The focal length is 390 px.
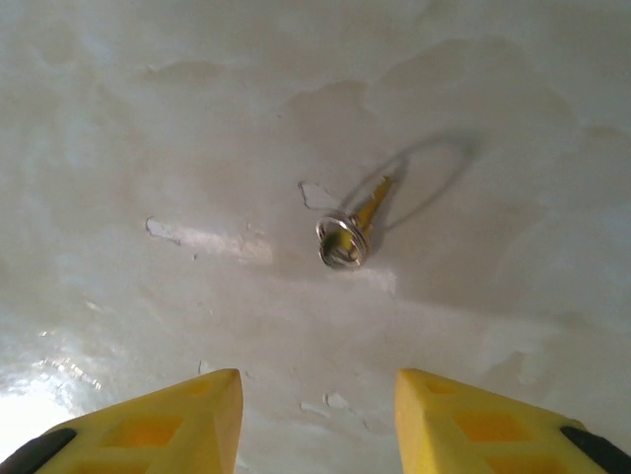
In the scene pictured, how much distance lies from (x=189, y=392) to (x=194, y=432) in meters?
0.01

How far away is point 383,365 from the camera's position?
0.406ft

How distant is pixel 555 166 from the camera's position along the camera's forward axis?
0.301 ft

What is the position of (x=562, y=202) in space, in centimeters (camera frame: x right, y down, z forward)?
(6.1, -0.9, 9.5)

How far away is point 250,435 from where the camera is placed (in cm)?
14.9

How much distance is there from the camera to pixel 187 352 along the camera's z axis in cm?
13.8

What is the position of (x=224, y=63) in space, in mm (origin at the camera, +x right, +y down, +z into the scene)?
(-23, -45, 97)

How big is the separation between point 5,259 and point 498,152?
164 mm

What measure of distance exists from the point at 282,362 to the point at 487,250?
0.244 feet

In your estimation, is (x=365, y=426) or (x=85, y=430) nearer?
(x=85, y=430)

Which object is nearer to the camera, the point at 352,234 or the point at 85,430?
the point at 85,430

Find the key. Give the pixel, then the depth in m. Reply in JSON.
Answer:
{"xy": [347, 232], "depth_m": 0.107}

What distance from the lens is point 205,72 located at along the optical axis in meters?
0.10

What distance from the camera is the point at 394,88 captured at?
9.2 cm

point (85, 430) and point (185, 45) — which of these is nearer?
point (85, 430)

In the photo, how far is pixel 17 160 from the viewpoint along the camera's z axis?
12.0 centimetres

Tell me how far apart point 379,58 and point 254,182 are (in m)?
0.04

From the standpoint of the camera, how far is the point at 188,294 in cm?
12.8
